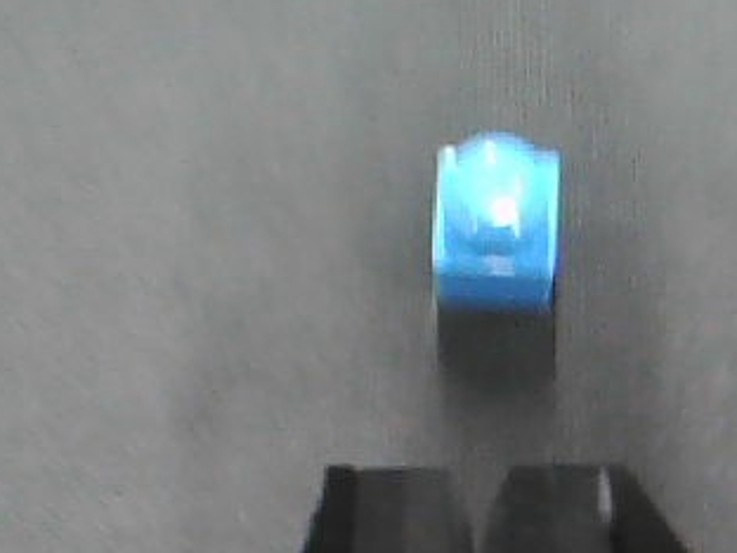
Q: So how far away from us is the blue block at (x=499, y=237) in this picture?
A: 0.278m.
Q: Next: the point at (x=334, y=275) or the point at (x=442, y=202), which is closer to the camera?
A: The point at (x=442, y=202).
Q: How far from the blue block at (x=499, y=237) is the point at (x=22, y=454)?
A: 0.144m.
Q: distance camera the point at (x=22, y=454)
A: 0.325m.
